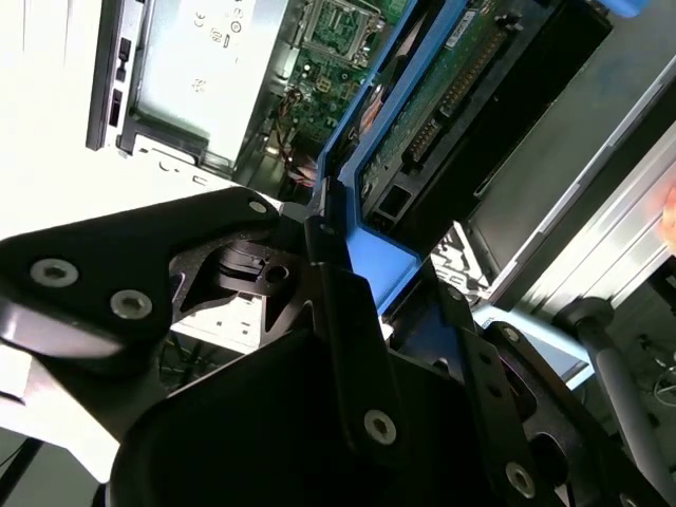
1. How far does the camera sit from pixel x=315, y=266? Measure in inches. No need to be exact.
4 inches.
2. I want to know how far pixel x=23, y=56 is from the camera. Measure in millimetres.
274 millimetres.
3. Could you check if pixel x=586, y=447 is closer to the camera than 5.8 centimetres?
No.
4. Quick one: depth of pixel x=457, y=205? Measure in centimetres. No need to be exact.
13 centimetres.
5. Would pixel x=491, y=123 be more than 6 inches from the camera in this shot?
No.
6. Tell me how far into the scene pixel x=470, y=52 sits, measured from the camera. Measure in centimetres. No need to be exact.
12 centimetres.
